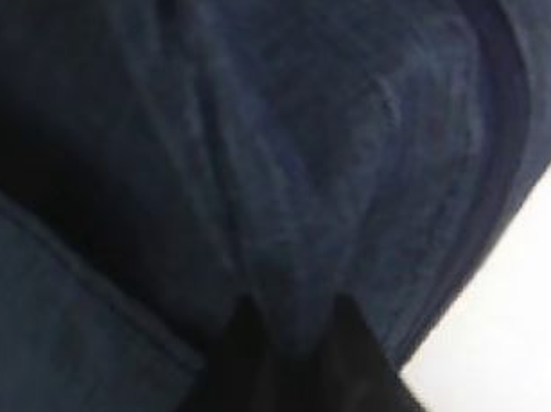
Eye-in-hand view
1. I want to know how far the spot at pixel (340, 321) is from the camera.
Approximately 10.8 cm
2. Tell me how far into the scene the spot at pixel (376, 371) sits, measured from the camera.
Approximately 9.7 cm
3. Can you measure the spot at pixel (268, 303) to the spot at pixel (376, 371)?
Approximately 1.7 cm
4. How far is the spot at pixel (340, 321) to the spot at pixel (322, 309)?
Approximately 0.3 cm
